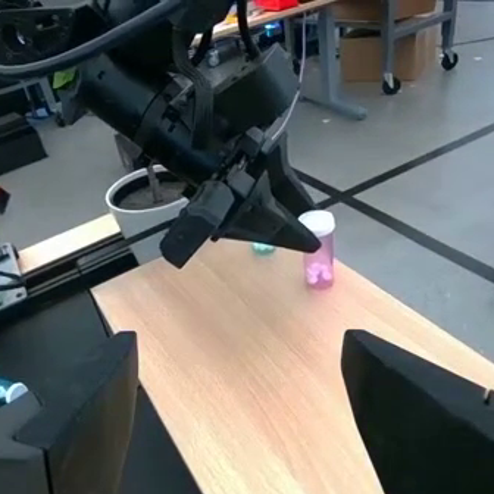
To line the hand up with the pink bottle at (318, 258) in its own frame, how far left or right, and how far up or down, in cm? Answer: Right: 8.7 centimetres and down: 6.8 centimetres.
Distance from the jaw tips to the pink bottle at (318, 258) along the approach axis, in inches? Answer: About 10.0 inches.
